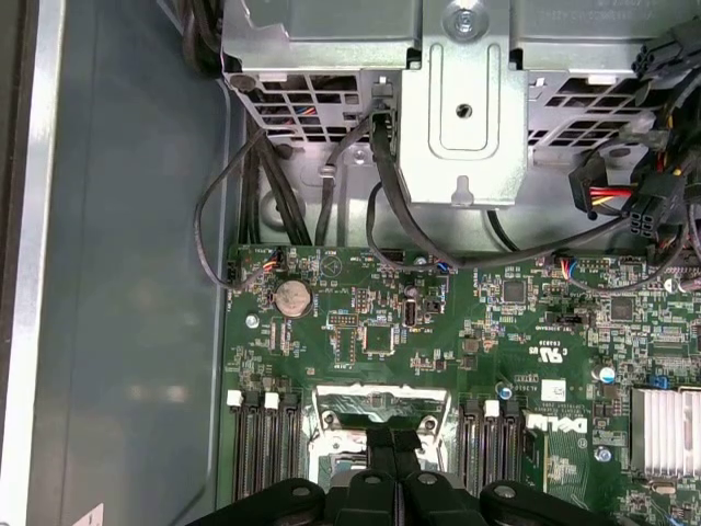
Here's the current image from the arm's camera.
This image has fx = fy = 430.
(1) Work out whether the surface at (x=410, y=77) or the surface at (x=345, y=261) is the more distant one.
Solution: the surface at (x=345, y=261)
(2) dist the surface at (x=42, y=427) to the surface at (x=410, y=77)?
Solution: 16.4 cm
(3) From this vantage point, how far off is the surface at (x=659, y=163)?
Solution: 15.9 cm
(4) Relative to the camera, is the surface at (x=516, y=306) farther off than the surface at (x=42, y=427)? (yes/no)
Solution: yes
